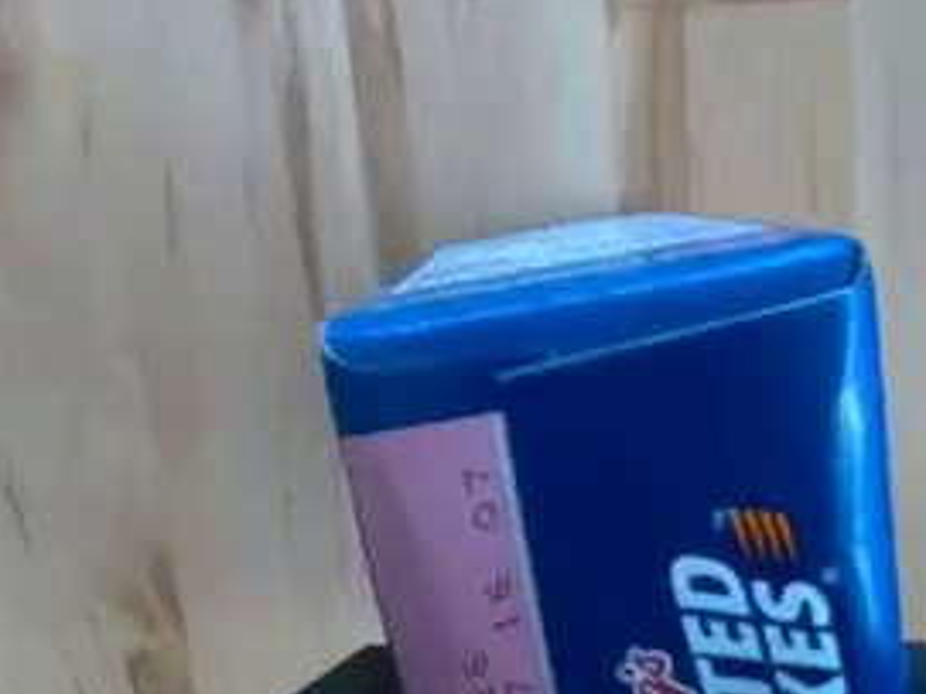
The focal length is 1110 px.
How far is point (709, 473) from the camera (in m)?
0.08
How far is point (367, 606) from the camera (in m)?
0.21
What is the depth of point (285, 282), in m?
0.20
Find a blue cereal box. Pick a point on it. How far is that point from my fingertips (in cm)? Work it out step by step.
Where the fingertips would meet: at (671, 691), depth ≈ 10.9 cm
Blue cereal box: at (606, 391), depth ≈ 7.9 cm
Forward = object depth - fingertip depth = 7.9 - 10.9 = -3.0 cm
Right of the fingertips ≈ -0.8 cm
Down from the fingertips ≈ -2.7 cm
Total distance = √(forward² + right² + down²) = √((-3.0)² + (-0.8)² + (-2.7)²) = 4.1 cm
